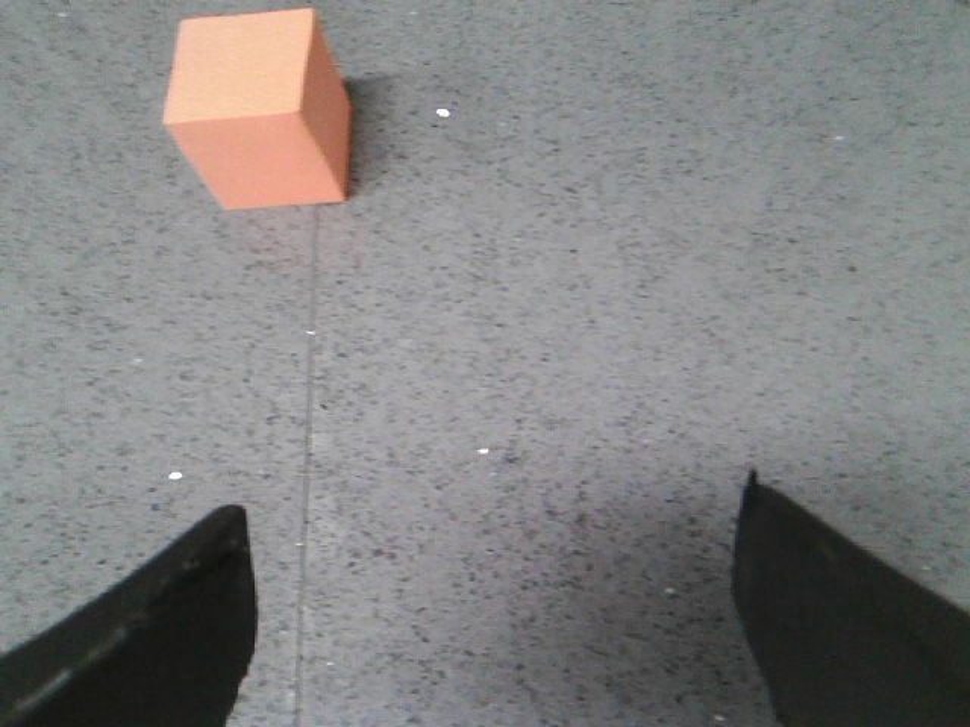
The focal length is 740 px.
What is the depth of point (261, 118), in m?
0.311
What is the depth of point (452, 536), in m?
0.290
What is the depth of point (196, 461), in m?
0.313
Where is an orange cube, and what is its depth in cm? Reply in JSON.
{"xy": [258, 105], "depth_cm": 31.3}
